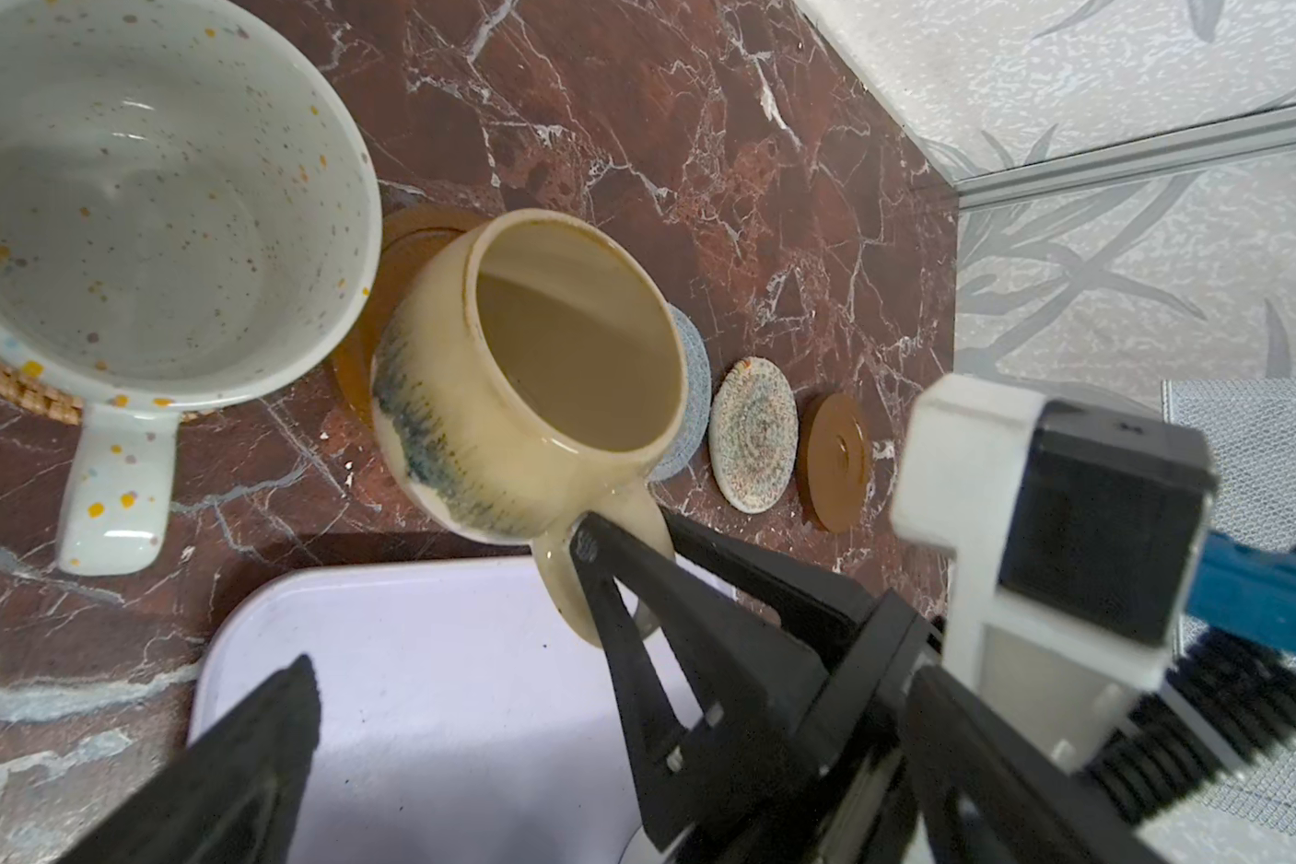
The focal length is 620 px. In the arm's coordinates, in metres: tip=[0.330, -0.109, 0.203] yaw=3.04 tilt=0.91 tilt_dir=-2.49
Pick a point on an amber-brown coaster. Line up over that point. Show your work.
Amber-brown coaster: pixel (418, 229)
Where the gripper would land: (245, 538)
Gap right in the image: about 0.057 m
Gap up in the image: about 0.118 m
Image right, in the arm's axes = (cos(yaw), sin(yaw)) = (cos(3.04), sin(3.04)) = (-0.995, 0.101)
Image up, in the arm's axes = (-sin(yaw), cos(yaw)) = (-0.101, -0.995)
Move = gap right * image right + gap up * image up = 0.057 * (-0.995, 0.101) + 0.118 * (-0.101, -0.995) = (-0.069, -0.112) m
Target = tip + move = (0.330, -0.109) + (-0.069, -0.112) = (0.261, -0.221) m
Distance to move = sqrt((-0.069)^2 + (-0.112)^2) = 0.132 m
Lined up already (within 0.02 m)? 0.132 >= 0.02, so no
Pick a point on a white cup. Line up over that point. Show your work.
White cup: pixel (129, 180)
Where the gripper would land: (245, 538)
Gap right in the image: about -0.044 m
Gap up in the image: about 0.114 m
Image right, in the arm's axes = (cos(yaw), sin(yaw)) = (cos(3.04), sin(3.04)) = (-0.995, 0.101)
Image up, in the arm's axes = (-sin(yaw), cos(yaw)) = (-0.101, -0.995)
Move = gap right * image right + gap up * image up = -0.044 * (-0.995, 0.101) + 0.114 * (-0.101, -0.995) = (0.032, -0.118) m
Target = tip + move = (0.330, -0.109) + (0.032, -0.118) = (0.362, -0.227) m
Distance to move = sqrt(0.032^2 + (-0.118)^2) = 0.122 m
Lined up already (within 0.02 m)? 0.122 >= 0.02, so no
